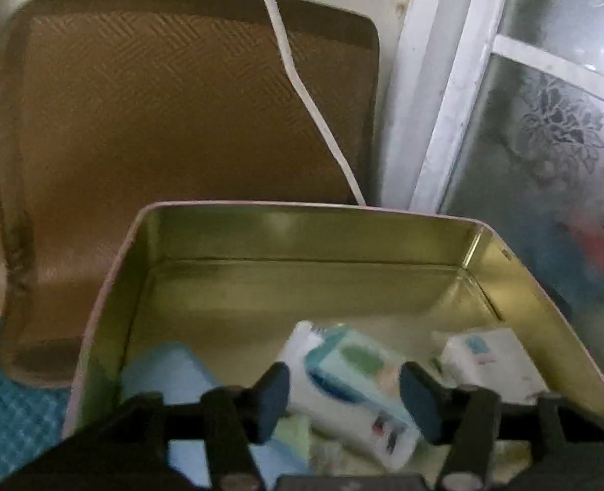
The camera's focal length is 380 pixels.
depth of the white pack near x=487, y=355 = 22 centimeters
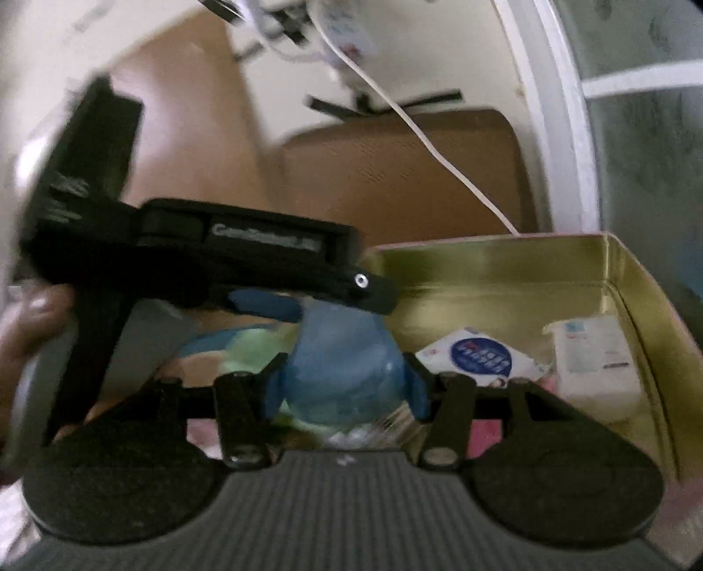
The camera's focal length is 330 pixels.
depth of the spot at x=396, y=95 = 40 centimeters
